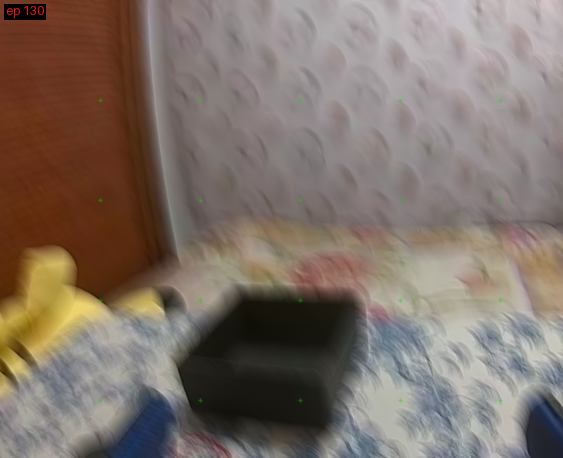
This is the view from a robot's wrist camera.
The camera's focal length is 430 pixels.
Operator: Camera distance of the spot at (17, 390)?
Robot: Around 16.0 in
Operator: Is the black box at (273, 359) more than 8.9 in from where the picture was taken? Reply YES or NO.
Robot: YES
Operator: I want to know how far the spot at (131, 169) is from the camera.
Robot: Around 56.4 in
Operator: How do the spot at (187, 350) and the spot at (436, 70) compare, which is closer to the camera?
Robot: The spot at (187, 350)
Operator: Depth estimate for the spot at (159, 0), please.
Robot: Around 87.6 in
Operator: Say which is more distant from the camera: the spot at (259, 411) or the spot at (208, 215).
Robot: The spot at (208, 215)
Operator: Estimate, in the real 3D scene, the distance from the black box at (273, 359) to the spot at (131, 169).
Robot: Around 47.0 in
